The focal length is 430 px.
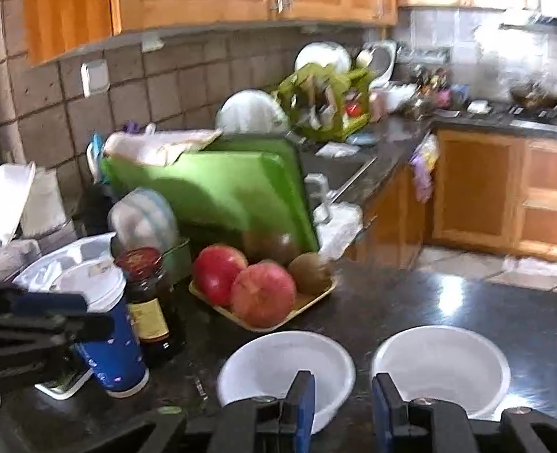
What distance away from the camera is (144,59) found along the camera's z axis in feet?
4.033

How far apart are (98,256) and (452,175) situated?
2.276 meters

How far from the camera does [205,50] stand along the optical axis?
147.4cm

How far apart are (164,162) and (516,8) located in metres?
2.378

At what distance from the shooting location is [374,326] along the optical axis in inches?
20.77

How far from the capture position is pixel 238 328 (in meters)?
0.561

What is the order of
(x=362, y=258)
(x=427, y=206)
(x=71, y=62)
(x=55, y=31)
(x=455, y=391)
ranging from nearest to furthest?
(x=455, y=391) → (x=55, y=31) → (x=71, y=62) → (x=362, y=258) → (x=427, y=206)

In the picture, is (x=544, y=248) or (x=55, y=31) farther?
(x=544, y=248)

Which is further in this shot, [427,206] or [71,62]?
[427,206]

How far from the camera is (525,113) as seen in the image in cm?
230.1

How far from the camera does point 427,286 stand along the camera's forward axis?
590mm

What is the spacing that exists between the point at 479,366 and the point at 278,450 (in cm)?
35.5

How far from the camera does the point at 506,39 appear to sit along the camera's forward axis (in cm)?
239.5

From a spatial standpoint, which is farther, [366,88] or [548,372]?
[366,88]

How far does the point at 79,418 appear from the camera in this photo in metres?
0.441

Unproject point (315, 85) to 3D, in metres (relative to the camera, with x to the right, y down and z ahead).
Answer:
(0.153, -0.642, 1.877)

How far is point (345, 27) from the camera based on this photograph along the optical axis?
249.8 centimetres

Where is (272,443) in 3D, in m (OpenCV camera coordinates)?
(-0.003, 0.050, 0.091)

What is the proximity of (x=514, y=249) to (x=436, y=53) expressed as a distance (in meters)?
1.410

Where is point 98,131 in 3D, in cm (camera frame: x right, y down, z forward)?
(-51.5, -27.7, 112.3)

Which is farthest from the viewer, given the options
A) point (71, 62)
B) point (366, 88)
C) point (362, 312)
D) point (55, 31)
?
point (366, 88)

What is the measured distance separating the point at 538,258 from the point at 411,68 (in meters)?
1.516

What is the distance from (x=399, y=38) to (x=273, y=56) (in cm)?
135.7
